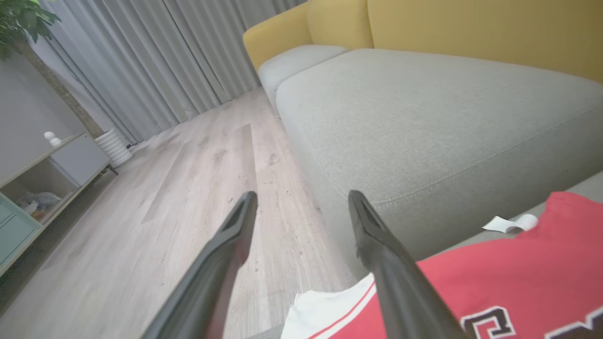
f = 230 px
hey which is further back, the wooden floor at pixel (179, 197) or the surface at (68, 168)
The surface at (68, 168)
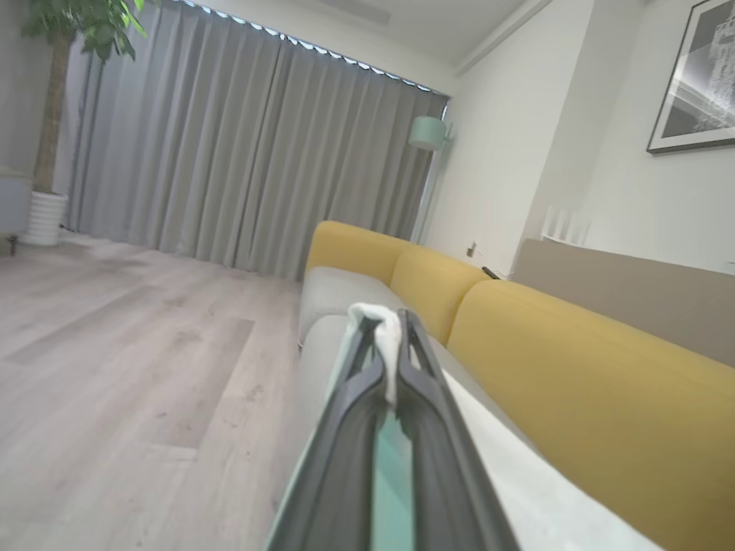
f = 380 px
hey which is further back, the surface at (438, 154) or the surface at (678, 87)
The surface at (438, 154)
